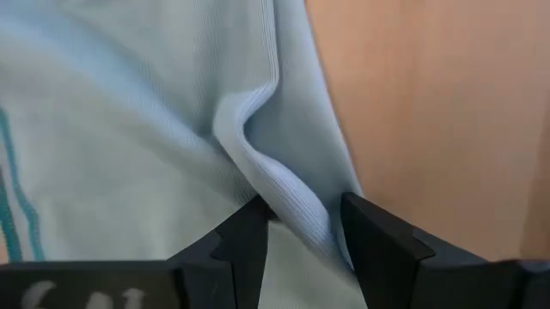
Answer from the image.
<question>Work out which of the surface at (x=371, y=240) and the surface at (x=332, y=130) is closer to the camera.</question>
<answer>The surface at (x=371, y=240)</answer>
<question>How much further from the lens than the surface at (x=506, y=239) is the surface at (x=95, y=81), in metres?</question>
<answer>Approx. 0.021 m</answer>
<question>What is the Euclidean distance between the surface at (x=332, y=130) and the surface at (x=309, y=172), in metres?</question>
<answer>Approx. 0.019 m</answer>
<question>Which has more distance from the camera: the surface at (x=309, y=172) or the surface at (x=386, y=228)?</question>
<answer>The surface at (x=309, y=172)</answer>
